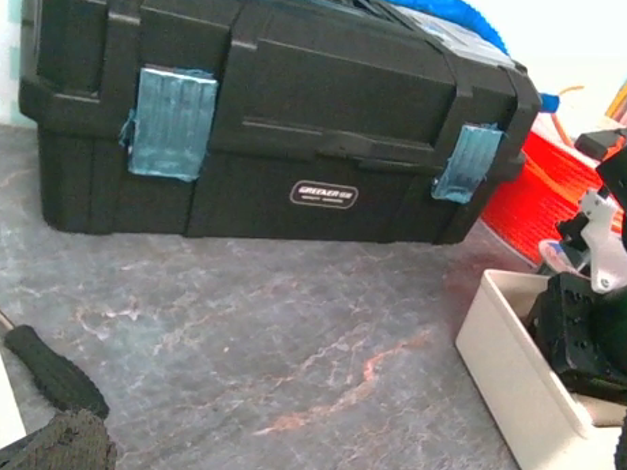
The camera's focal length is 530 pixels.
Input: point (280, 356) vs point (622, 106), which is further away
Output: Point (622, 106) lies farther out.
